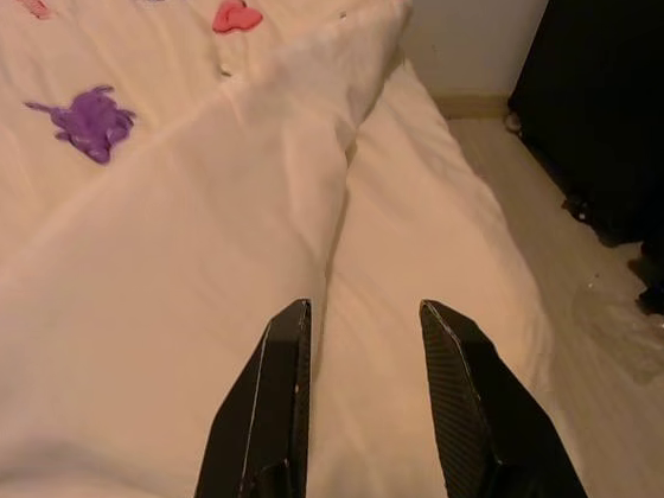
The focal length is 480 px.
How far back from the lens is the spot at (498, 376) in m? around 0.081 m
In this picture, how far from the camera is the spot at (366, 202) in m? around 0.401 m
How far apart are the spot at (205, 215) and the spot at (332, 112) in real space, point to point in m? around 0.180 m
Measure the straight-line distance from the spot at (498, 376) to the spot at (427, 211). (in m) around 0.322 m
